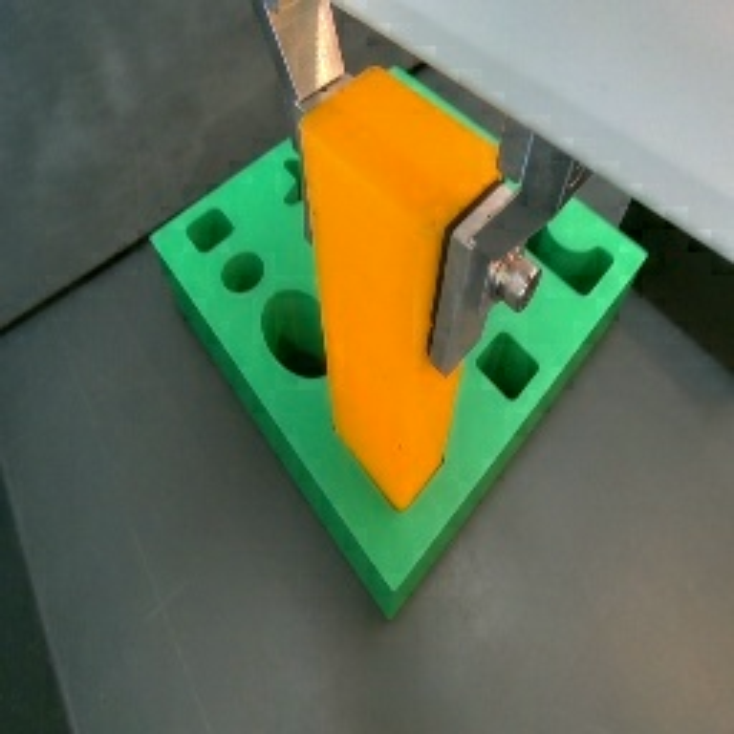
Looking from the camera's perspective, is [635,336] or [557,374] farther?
[635,336]

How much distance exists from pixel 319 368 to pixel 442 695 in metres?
0.166

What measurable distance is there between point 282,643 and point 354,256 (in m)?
0.172

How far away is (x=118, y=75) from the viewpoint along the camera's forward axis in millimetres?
341

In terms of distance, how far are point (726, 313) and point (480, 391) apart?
0.610ft

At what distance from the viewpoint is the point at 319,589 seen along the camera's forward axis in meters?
0.249

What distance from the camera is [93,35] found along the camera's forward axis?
0.330m

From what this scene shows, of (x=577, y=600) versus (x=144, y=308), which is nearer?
(x=577, y=600)

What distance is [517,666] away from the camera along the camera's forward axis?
230mm

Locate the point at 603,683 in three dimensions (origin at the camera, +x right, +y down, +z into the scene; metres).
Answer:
(0.125, 0.120, 0.226)

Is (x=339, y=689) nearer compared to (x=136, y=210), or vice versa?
(x=339, y=689)

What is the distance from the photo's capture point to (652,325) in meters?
0.324

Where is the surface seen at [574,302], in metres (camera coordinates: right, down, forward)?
(0.131, -0.031, 0.271)

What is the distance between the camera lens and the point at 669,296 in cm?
31.8

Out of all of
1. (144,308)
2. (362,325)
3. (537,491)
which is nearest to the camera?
(362,325)

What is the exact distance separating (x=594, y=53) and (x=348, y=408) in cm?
15.2

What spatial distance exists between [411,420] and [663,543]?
0.191m

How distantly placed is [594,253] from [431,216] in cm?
23.6

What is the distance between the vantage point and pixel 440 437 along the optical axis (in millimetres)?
201

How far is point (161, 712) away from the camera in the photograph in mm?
224

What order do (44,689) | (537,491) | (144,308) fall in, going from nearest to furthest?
(44,689), (537,491), (144,308)

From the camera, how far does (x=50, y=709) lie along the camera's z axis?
0.712 ft

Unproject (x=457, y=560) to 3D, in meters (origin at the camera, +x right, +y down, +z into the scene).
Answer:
(0.056, 0.081, 0.254)
